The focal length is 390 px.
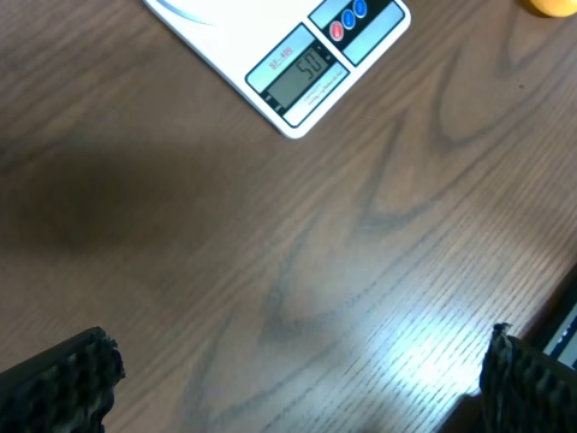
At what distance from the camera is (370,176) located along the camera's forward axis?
321 millimetres

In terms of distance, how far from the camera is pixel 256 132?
12.43 inches

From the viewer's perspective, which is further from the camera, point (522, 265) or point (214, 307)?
point (522, 265)

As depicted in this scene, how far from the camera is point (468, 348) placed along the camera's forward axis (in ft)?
1.020

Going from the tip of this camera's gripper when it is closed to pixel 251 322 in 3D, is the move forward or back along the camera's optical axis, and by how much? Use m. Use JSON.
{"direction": "forward", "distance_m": 0.204}

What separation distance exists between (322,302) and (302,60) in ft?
0.625

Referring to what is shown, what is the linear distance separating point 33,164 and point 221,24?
0.583ft

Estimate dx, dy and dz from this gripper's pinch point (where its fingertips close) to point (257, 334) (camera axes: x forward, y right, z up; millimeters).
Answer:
(204, -26, -56)

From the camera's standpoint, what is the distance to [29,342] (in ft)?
0.933

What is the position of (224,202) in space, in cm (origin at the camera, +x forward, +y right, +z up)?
(30.8, -5.0, 1.1)

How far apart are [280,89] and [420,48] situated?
0.445 feet

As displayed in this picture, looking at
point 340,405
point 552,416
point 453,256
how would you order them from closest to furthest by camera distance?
point 552,416 < point 340,405 < point 453,256

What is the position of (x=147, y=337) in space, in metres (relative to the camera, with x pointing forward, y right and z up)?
(0.292, -0.104, -0.089)

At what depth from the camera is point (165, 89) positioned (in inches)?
12.33

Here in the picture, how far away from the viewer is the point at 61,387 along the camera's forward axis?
7.9cm

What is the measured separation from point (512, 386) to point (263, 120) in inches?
10.57

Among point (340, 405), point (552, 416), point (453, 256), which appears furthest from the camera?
point (453, 256)

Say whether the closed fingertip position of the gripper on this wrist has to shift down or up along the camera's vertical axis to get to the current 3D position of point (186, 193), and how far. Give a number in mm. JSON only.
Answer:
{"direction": "up", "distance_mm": 52}

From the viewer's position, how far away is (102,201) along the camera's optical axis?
0.983 ft

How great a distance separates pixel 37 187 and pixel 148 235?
0.290 ft

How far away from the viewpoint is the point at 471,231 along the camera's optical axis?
32.3 cm

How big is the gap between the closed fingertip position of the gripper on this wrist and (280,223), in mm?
217

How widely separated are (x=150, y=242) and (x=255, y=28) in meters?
0.184

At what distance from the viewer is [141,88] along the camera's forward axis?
312 mm

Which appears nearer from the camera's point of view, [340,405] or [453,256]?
[340,405]

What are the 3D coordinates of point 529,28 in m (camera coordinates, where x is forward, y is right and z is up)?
(0.350, 0.224, 0.175)
